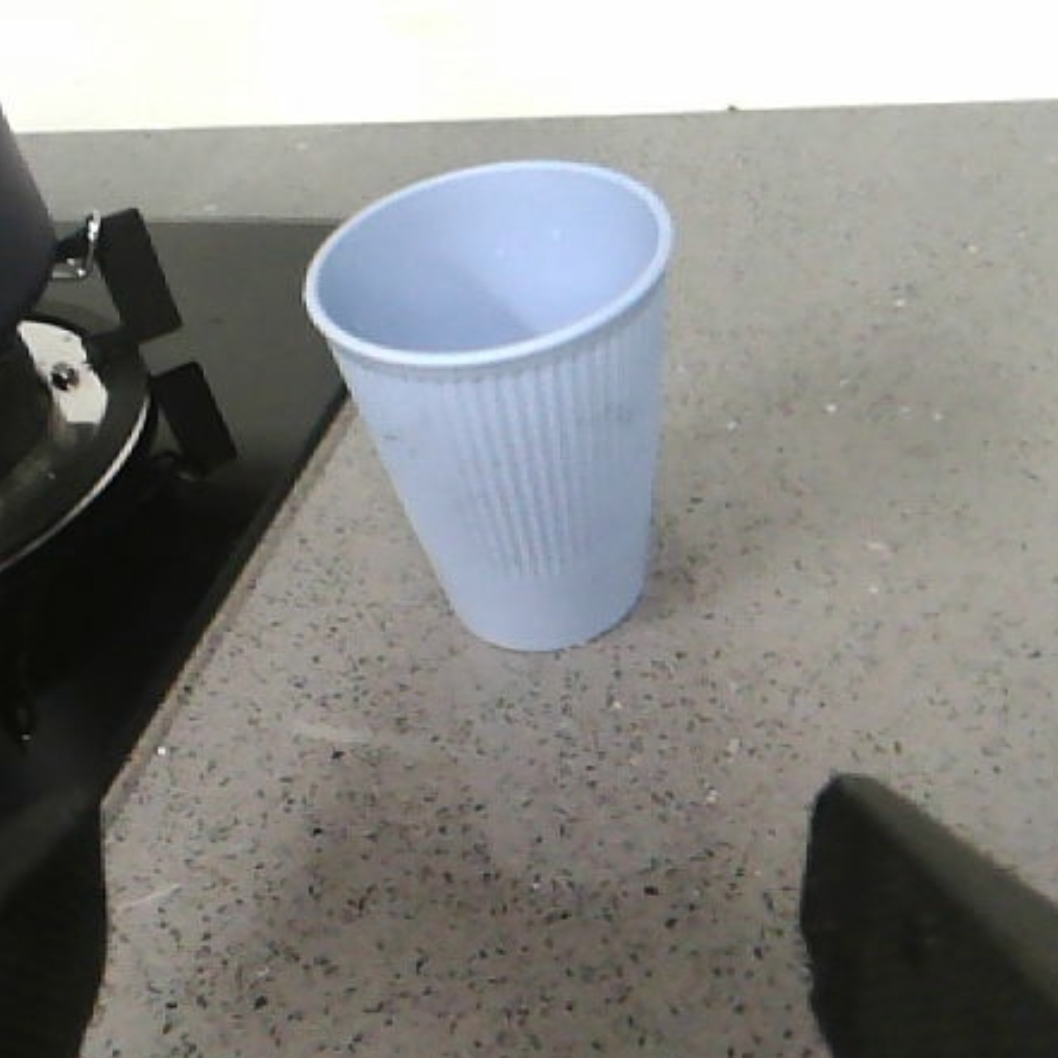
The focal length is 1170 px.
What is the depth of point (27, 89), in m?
0.632
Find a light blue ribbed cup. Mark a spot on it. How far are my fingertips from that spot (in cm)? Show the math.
Where the fingertips would meet: at (473, 868), depth ≈ 11.7 cm
Light blue ribbed cup: at (487, 305), depth ≈ 29.9 cm
Forward = object depth - fingertip depth = 29.9 - 11.7 = 18.2 cm
Right of the fingertips ≈ 0.5 cm
Down from the fingertips ≈ -9.4 cm
Straight-line distance = √(forward² + right² + down²) = √(18.2² + 0.5² + (-9.4)²) = 20.5 cm
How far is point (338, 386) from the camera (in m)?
0.413
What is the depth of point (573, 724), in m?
0.296
